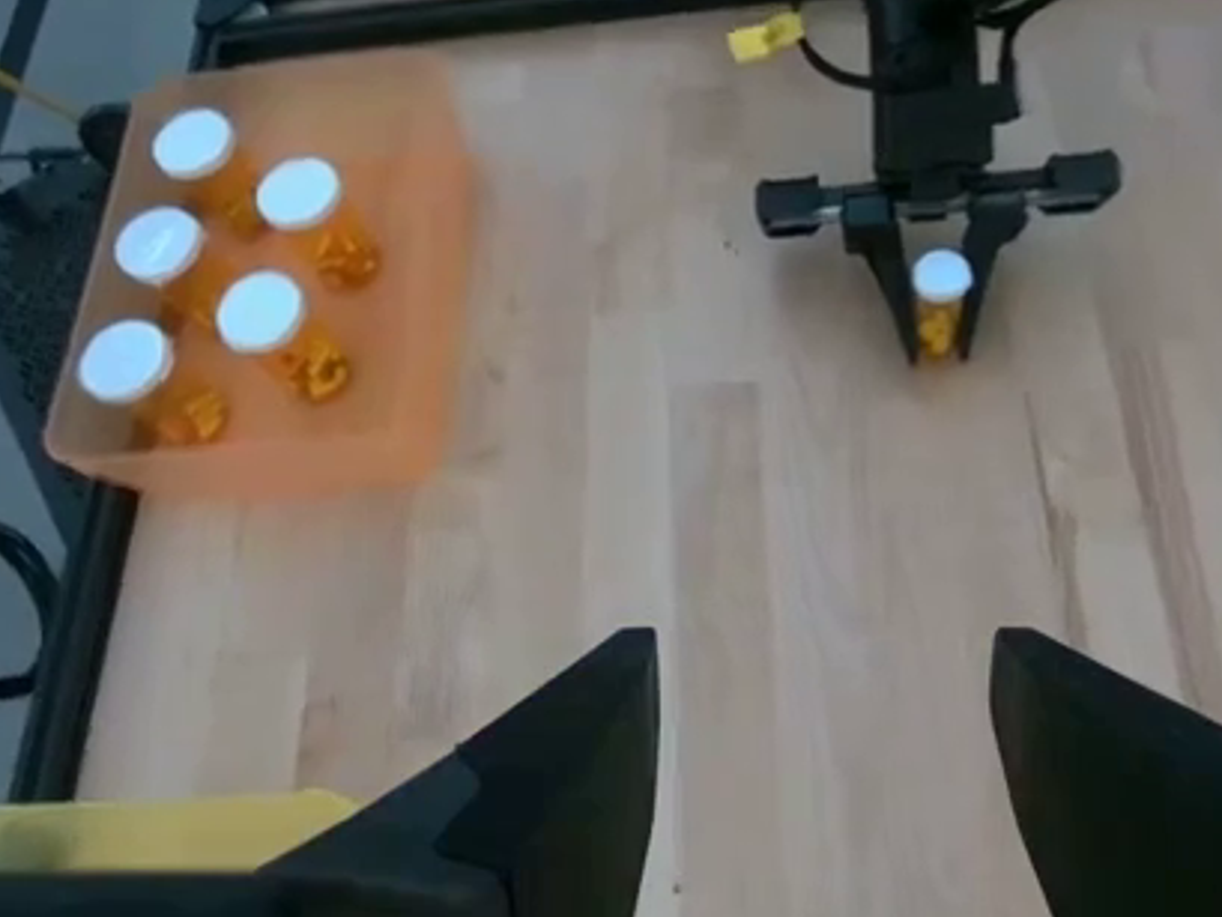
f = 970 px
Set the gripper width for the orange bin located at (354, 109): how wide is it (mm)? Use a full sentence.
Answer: Side to side, the width of the orange bin located at (354, 109) is about 193mm.
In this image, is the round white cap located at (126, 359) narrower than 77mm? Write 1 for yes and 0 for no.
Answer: 1
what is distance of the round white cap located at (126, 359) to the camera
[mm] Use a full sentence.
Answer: The depth of the round white cap located at (126, 359) is 486mm.
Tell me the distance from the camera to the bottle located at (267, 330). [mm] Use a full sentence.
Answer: The bottle located at (267, 330) sits 486mm from the camera.
